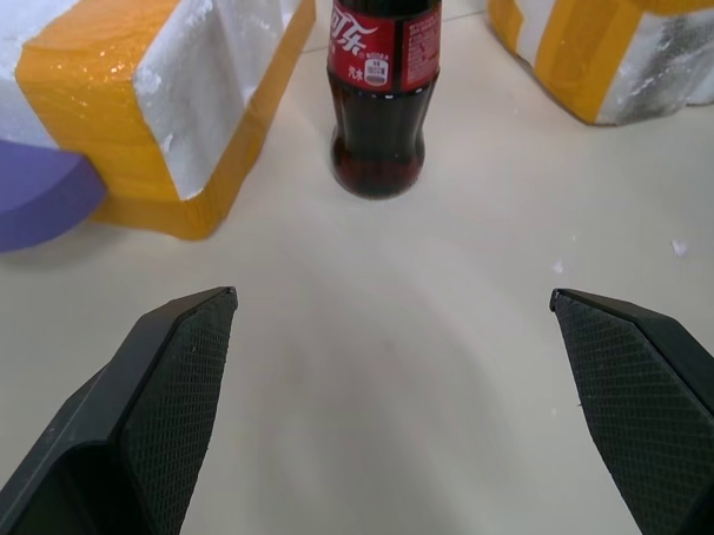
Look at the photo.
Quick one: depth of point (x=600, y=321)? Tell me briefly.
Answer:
The distance from the camera to point (x=600, y=321) is 8.5 cm.
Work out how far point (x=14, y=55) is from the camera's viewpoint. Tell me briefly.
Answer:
Point (x=14, y=55) sits 19.4 cm from the camera.
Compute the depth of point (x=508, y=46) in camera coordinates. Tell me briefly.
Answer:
The distance between the lens and point (x=508, y=46) is 36.2 cm.
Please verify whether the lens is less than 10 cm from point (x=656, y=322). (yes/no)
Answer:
Yes
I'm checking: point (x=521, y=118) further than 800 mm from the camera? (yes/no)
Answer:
No
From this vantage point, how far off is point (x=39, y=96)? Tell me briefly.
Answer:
Point (x=39, y=96) is at a depth of 19.6 cm.
